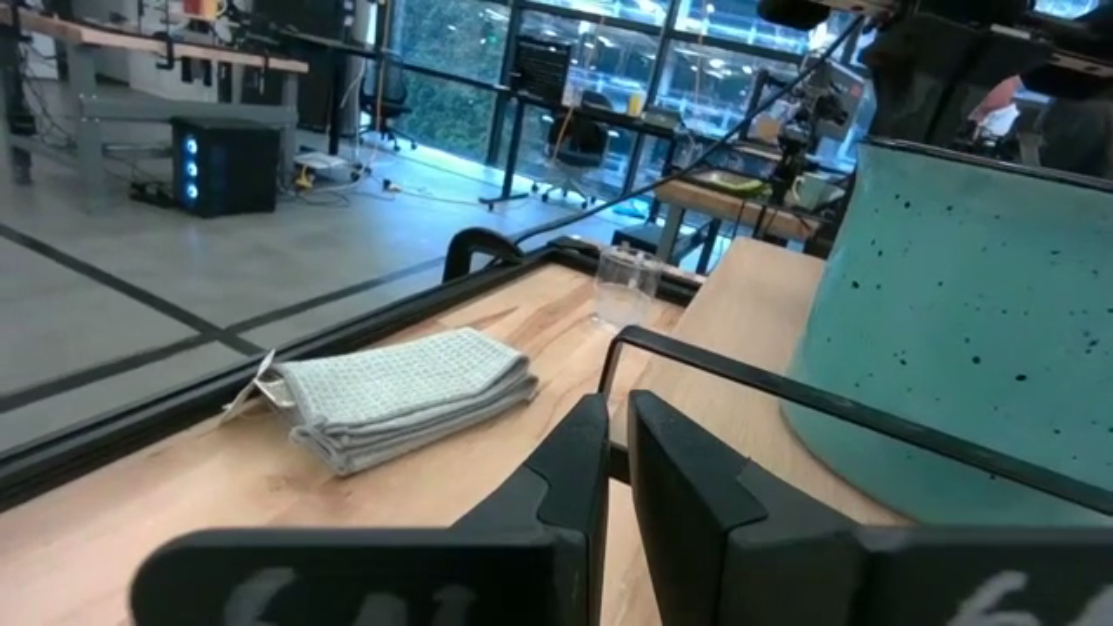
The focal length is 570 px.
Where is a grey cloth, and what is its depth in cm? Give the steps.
Pixel: (388, 399)
Edges: (293, 423), (532, 376)
Apparent size = √((532 - 293)² + (423 - 376)²) = 244 px
Physical size ≈ 17.6 cm
Distance = focal length · physical size / apparent size = 570 · 17.6 / 244 = 41.1 cm
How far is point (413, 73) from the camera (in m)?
4.99
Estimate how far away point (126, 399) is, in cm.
162.7
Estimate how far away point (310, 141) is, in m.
4.53
